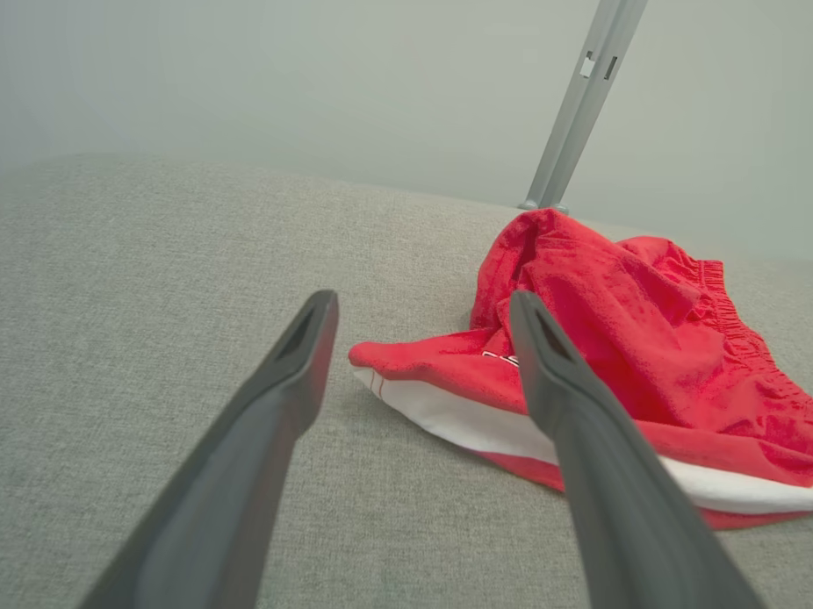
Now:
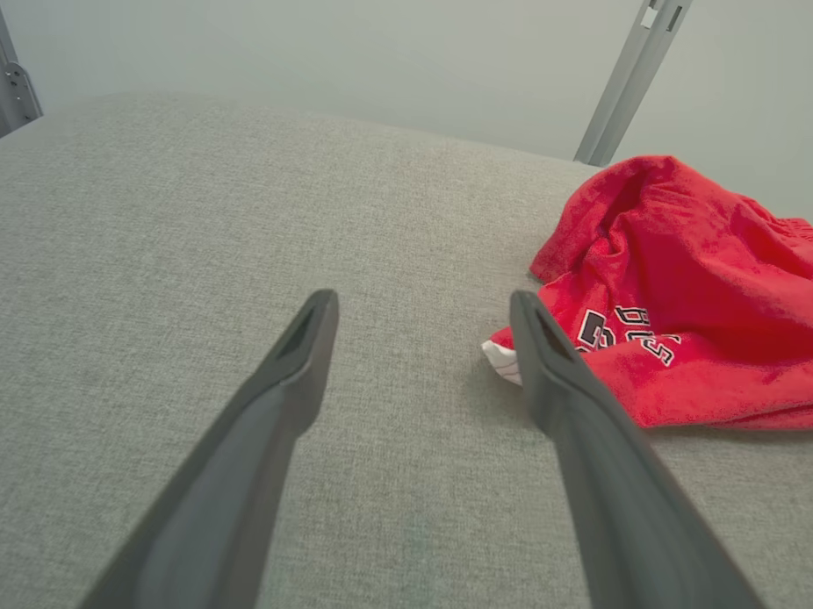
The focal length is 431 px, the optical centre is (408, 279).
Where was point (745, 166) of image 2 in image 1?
[686, 200]
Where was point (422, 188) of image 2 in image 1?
[367, 249]
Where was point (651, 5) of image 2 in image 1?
[589, 56]
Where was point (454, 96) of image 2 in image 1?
[407, 143]
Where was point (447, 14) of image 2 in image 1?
[396, 68]
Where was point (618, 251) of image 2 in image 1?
hidden
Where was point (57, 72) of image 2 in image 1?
[6, 126]
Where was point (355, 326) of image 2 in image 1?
hidden
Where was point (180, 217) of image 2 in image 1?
[117, 294]
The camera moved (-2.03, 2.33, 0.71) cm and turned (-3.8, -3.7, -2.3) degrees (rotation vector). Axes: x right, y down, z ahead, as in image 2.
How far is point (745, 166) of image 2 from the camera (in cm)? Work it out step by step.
Same point in image 1: (686, 200)
Lens distortion: too large to triangulate
Depth by eye ≈ 76.4 cm
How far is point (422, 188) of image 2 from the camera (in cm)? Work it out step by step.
Same point in image 1: (367, 249)
Lens distortion: small
With the camera's turn undone = (367, 249) rotated by (3.8, 3.7, 2.3) degrees = (397, 219)
Parallax in y = 219 − 188 = 31 px
Pixels from centre = 219 − 279 = -60 px
Depth = (focal length × move down − pixels from centre × move ahead) / parallax = (431 × 2.33 − (-60) × 0.71) / 31 = (1004.23 − (-42.6)) / 31 = 1046.83 / 31 = 33.8 cm
